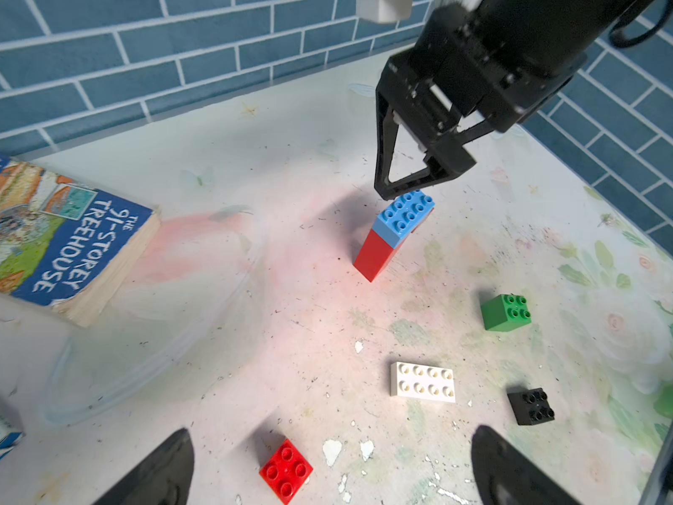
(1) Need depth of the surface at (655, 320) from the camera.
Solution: 42.2 centimeters
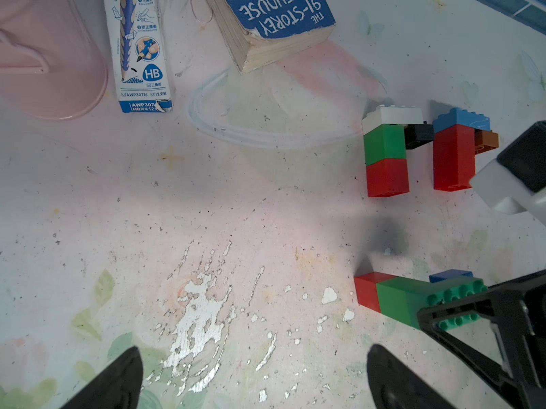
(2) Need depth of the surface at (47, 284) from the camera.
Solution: 18.4 centimeters
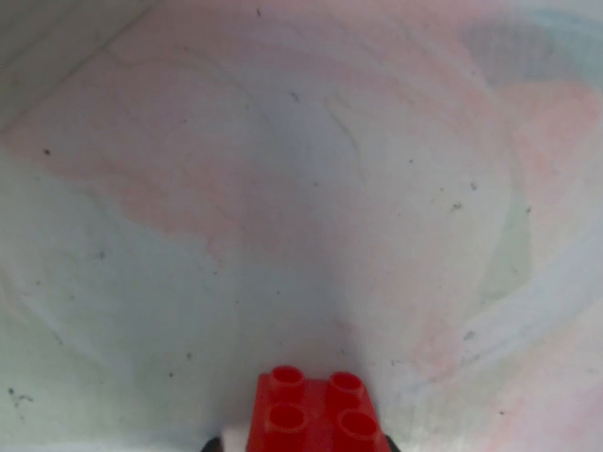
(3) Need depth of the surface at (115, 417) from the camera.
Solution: 8.7 centimeters
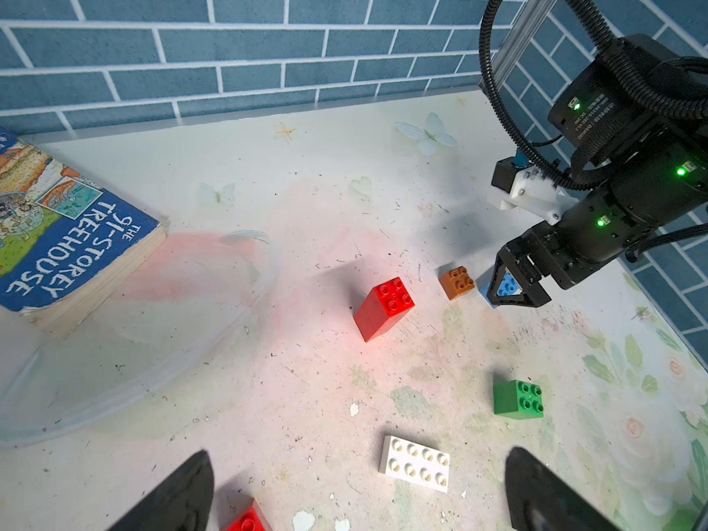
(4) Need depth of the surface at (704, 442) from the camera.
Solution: 39.3 centimeters
